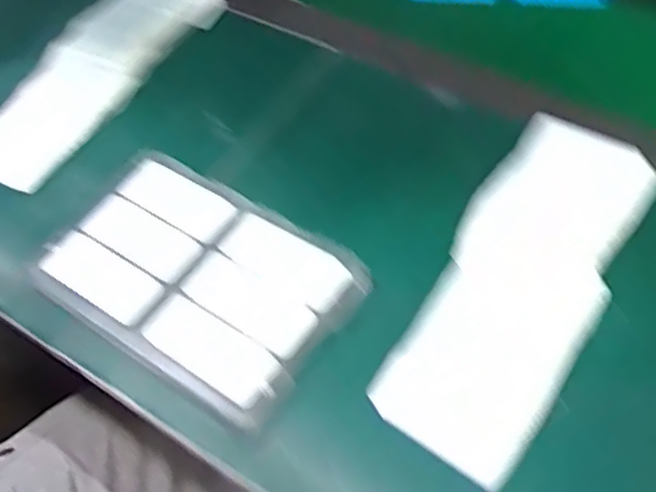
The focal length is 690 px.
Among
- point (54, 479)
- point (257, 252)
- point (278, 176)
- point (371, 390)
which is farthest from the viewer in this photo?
point (54, 479)

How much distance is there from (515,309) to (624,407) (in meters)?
0.093

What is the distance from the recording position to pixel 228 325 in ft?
1.465

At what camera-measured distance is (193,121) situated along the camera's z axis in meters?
0.575

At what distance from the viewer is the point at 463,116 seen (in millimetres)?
574

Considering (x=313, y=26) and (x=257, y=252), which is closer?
(x=257, y=252)

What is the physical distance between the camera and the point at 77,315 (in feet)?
1.546

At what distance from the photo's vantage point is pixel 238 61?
0.618 meters

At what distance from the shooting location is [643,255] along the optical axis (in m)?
0.468

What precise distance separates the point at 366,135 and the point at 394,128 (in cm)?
2.3

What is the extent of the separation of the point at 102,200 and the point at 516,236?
30.6 centimetres

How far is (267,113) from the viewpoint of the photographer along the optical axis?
58.3cm

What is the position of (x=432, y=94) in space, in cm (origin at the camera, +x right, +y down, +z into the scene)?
(8.9, -13.0, 59.2)

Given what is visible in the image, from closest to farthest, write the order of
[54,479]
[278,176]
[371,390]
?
[371,390], [278,176], [54,479]

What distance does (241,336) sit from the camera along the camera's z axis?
441 mm

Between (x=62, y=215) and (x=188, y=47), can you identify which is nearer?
(x=62, y=215)

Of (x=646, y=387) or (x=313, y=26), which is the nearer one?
(x=646, y=387)

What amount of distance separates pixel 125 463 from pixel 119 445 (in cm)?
1.6

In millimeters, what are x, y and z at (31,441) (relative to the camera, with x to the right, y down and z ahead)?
(-275, 181, 640)

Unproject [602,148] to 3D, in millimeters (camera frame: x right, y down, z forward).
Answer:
(202, -72, 508)

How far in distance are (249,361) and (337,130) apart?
0.736ft

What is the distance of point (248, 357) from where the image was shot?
0.433 metres

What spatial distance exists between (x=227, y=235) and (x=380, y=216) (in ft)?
0.369
